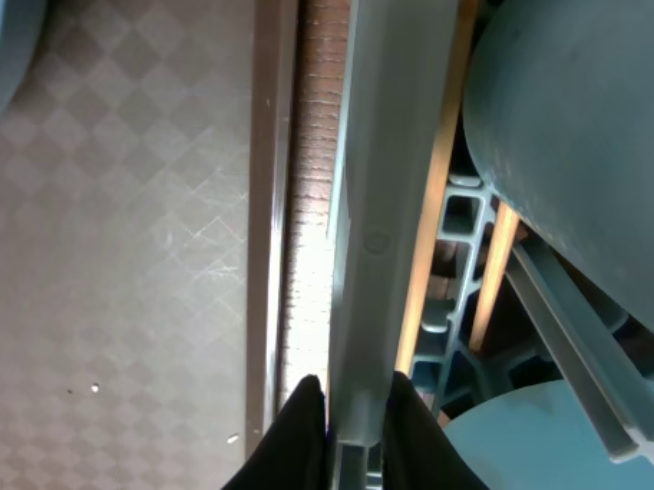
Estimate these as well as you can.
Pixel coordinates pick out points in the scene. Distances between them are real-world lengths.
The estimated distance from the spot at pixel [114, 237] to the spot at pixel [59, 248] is 24 millimetres.
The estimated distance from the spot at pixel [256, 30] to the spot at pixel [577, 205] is 111 millimetres.
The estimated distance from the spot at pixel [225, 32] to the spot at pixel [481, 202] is 95 millimetres.
